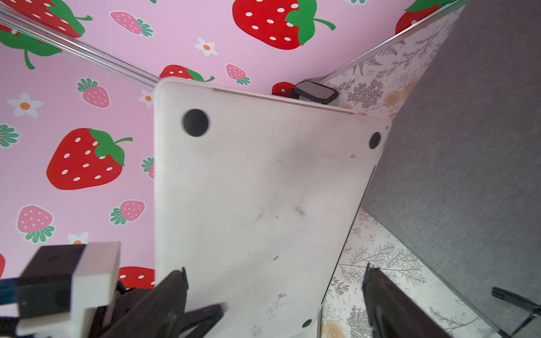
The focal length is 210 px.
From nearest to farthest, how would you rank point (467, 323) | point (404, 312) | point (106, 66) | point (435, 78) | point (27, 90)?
point (404, 312) < point (467, 323) < point (435, 78) < point (27, 90) < point (106, 66)

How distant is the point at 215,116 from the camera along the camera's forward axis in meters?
0.13

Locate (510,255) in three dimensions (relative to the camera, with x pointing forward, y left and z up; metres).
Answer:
(0.210, -0.244, -0.082)

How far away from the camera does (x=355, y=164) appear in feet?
0.65

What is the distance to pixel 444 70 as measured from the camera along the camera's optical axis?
0.30 meters

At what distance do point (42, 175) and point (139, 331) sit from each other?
0.79 metres

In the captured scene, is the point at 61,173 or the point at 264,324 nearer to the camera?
the point at 264,324

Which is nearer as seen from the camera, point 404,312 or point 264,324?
point 404,312

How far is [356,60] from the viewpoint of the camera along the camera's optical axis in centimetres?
48.9

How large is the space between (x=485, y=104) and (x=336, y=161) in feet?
0.73

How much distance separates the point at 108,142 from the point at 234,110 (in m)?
0.74

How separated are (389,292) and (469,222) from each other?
24.7 cm

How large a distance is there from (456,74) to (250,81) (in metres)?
0.54

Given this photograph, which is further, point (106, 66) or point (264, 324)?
point (106, 66)

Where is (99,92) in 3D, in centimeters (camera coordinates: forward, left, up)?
(67.5, 54.5, 22.9)

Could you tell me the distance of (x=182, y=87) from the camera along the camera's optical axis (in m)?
0.12

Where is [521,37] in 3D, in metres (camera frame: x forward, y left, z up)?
(0.239, -0.296, 0.145)

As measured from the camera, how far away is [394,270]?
322mm

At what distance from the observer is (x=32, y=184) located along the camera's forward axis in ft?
1.90

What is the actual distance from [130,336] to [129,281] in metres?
0.80

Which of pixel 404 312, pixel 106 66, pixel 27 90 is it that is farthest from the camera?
pixel 106 66

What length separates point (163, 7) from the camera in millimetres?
479

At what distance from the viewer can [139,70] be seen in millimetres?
718
